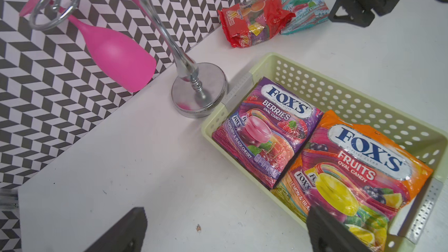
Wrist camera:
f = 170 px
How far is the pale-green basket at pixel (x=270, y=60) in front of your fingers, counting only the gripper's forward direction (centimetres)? Approximately 29.9 cm
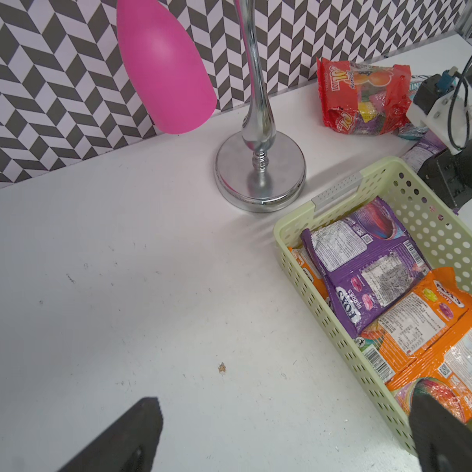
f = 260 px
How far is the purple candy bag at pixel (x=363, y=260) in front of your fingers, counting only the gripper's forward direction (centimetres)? Approximately 23.3 cm
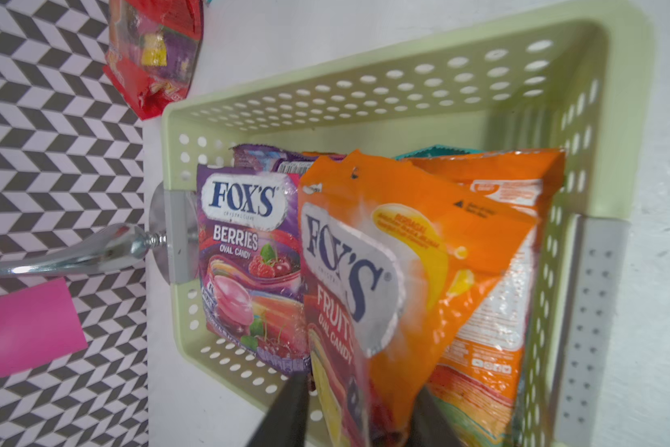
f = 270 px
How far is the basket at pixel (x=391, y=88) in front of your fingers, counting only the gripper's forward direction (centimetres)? Approximately 10.5 cm
